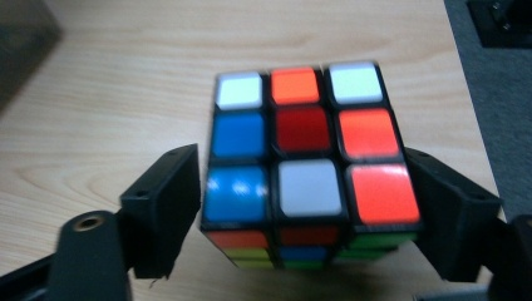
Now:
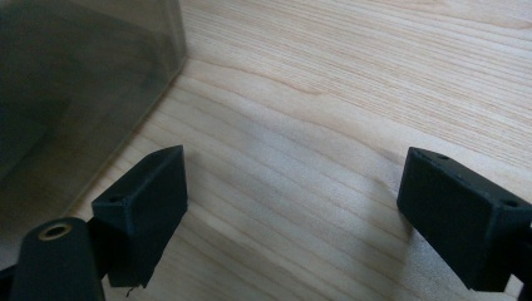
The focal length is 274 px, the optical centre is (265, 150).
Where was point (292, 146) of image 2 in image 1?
[125, 55]
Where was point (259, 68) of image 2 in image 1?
[107, 27]
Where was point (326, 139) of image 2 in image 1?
[144, 48]
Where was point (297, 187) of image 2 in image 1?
[127, 71]
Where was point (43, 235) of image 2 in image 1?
on the gripper
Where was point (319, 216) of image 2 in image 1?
[138, 78]
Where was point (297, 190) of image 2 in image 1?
[127, 72]
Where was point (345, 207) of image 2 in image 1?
[152, 71]
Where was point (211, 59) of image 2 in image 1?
[78, 31]
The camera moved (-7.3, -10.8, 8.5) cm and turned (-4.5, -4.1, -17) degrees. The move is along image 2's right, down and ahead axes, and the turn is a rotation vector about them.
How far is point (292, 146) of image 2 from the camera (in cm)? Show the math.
In image 1: (125, 55)
Lens distortion: small
Without the rotation = (125, 55) rotated by (4.5, 4.1, 17) degrees = (181, -1)
Disparity in y = -1 - 146 = -147 px
Pixels from centre = -1 - 150 = -151 px
Depth = (focal length * move down - pixels from centre * move ahead) / disparity = (274 * (-10.8) - (-151) * 8.5) / (-147) = (-2959.2 - (-1283.5)) / (-147) = -1675.7 / (-147) = 11.4 cm
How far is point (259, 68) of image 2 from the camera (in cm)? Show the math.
In image 1: (107, 27)
Lens distortion: small
Without the rotation = (107, 27) rotated by (4.5, 4.1, 17) degrees = (171, -34)
Disparity in y = -34 - 68 = -102 px
Pixels from centre = -34 - 150 = -184 px
Depth = (focal length * move down - pixels from centre * move ahead) / disparity = (274 * (-10.8) - (-184) * 8.5) / (-102) = (-2959.2 - (-1564)) / (-102) = -1395.2 / (-102) = 13.7 cm
